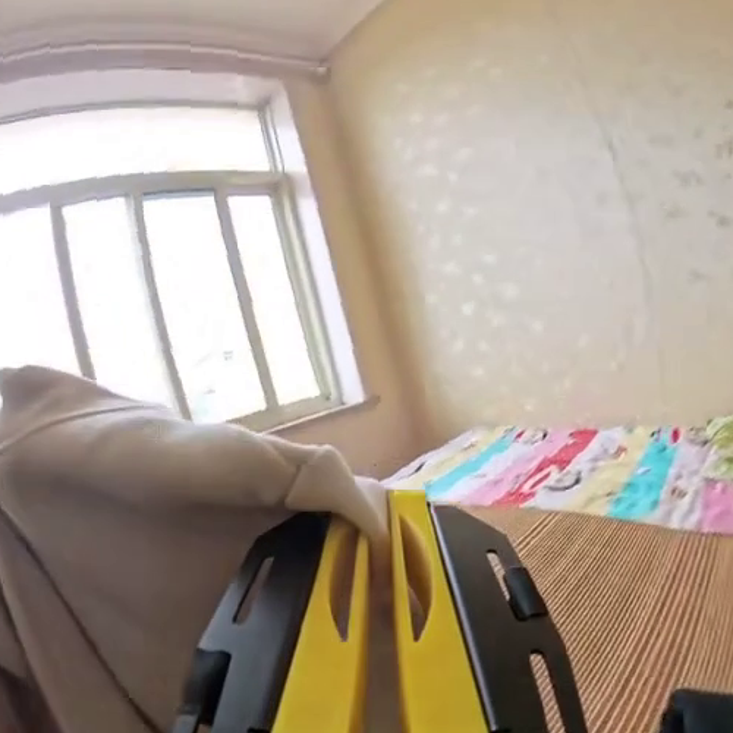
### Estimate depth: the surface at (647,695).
I'd say 14.5 inches.

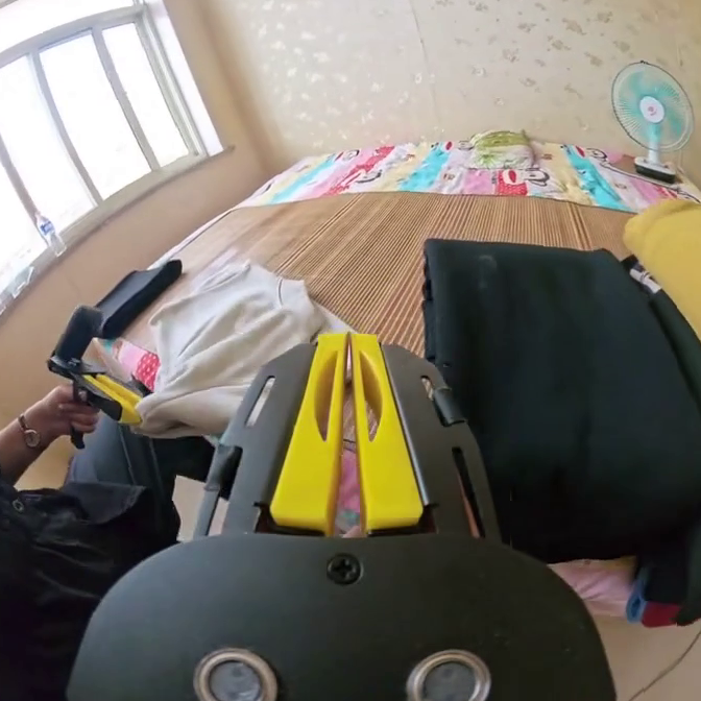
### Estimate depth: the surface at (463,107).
I'd say 50.0 inches.

